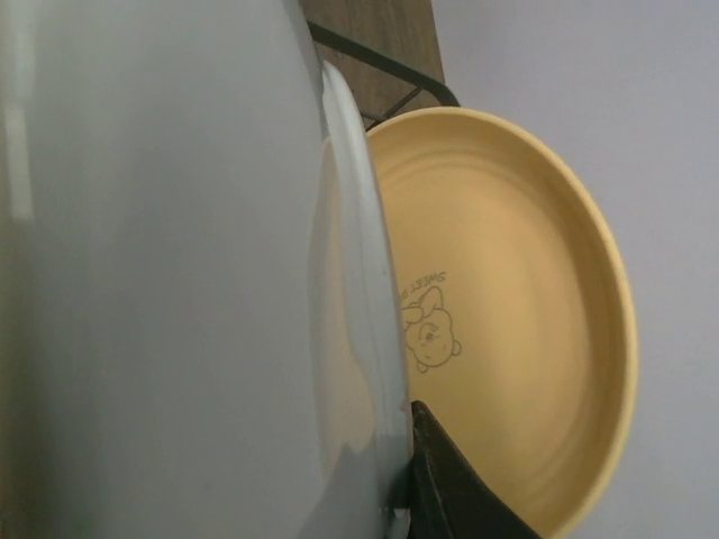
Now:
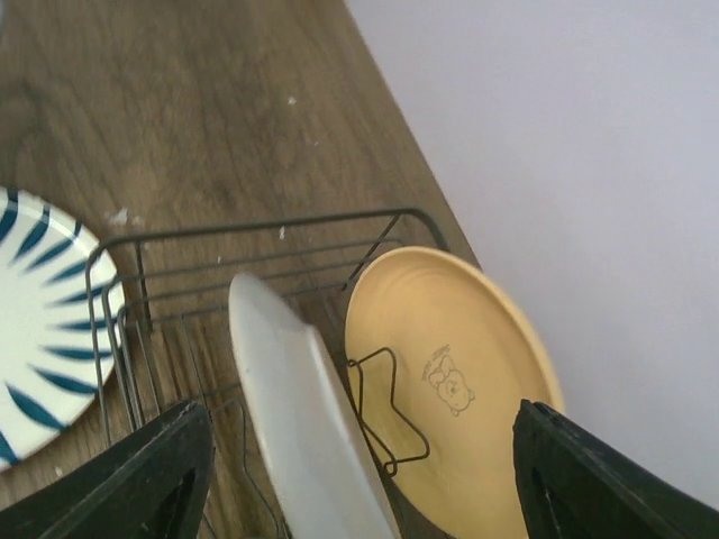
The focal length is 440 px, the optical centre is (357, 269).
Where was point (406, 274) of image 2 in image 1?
[412, 160]
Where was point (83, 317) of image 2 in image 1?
out of view
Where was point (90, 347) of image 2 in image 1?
out of view
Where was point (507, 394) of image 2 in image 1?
[515, 357]
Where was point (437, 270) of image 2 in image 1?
[467, 156]
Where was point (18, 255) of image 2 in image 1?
out of view
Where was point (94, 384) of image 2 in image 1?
out of view
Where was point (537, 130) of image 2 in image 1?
[597, 69]
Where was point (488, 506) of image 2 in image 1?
hidden
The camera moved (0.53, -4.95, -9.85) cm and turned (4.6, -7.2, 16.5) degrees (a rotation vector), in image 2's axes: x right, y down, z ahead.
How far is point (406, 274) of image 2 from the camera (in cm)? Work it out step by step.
In image 1: (412, 160)
Lens distortion: small
Corrected for the turn = (412, 160) rotated by (-4.6, 7.2, -16.5) degrees = (438, 176)
Disparity in y = 176 − 274 = -98 px
Pixels from centre = 176 − 269 = -93 px
Depth = (focal length × move down − pixels from centre × move ahead) ÷ disparity = (440 × (-4.95) − (-93) × (-9.85)) ÷ (-98) = (-2178 − 916.05) ÷ (-98) = -3094.05 ÷ (-98) = 31.6 cm
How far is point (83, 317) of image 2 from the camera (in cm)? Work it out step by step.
In image 1: out of view, so can't triangulate
Estimated depth ≈ 30.8 cm
